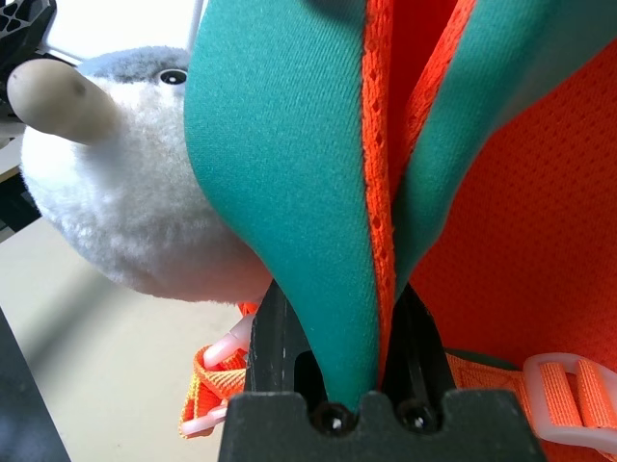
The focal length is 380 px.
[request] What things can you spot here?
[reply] A plush toy, teal and orange fabric, orange straps, pale plastic buckles, gripper jaws and a pale surface.
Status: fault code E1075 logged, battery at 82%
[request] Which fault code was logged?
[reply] E1075
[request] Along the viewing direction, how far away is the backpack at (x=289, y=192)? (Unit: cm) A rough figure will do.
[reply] 7 cm
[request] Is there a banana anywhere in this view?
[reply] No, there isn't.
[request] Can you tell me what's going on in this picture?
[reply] A dark gripper is pinching teal fabric with orange edging, with a fluffy grey and white plush toy beside it on a pale surface.
